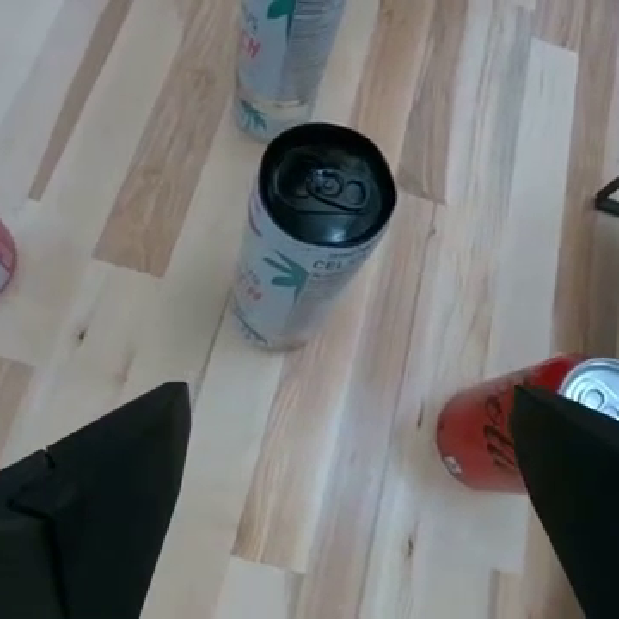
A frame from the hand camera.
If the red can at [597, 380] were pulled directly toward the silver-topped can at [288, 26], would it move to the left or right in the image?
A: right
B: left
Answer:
B
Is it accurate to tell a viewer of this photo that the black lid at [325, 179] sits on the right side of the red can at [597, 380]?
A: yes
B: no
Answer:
B
